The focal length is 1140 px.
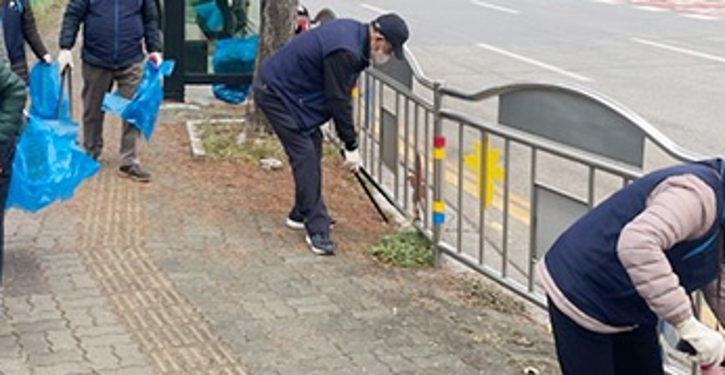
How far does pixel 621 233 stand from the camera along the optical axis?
10.4 ft

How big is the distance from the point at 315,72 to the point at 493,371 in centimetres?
221

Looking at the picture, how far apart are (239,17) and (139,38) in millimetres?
2930

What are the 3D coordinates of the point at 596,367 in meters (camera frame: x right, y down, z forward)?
(0.67, 0.52, 3.41)

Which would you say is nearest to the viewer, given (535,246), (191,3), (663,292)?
(663,292)

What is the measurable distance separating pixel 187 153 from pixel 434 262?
128 inches

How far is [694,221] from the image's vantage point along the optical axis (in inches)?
121

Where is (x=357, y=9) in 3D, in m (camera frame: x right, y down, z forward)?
(-0.11, -3.83, 24.58)

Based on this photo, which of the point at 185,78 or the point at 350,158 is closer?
the point at 350,158

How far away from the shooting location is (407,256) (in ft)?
20.9

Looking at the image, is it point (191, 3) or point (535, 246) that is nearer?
point (535, 246)

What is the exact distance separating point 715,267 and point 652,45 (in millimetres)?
15983

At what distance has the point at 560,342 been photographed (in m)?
3.46

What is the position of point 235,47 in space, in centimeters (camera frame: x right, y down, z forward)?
(-122, -135, 1092)

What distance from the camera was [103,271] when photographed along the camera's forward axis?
19.7 ft

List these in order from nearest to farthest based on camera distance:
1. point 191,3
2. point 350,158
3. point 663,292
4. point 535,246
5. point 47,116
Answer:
point 663,292 < point 535,246 < point 350,158 < point 47,116 < point 191,3

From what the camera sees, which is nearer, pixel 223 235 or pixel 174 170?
pixel 223 235

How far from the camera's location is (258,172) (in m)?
8.44

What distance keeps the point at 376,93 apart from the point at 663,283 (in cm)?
541

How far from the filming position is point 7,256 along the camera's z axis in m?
6.18

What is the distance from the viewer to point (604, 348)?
340 centimetres

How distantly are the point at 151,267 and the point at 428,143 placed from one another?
174 centimetres

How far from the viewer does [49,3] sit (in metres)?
20.7
